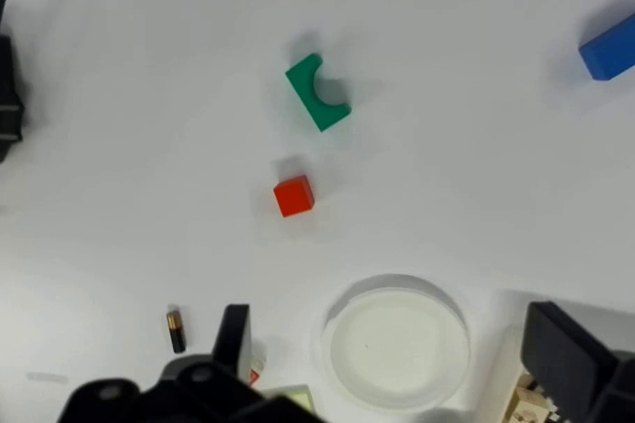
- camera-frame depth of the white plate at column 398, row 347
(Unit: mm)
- 539 millimetres.
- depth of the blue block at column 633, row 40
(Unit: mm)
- 386 millimetres.
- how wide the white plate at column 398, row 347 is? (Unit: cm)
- 15.0 centimetres.
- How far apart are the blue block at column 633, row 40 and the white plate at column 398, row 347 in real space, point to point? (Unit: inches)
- 13.2 inches.
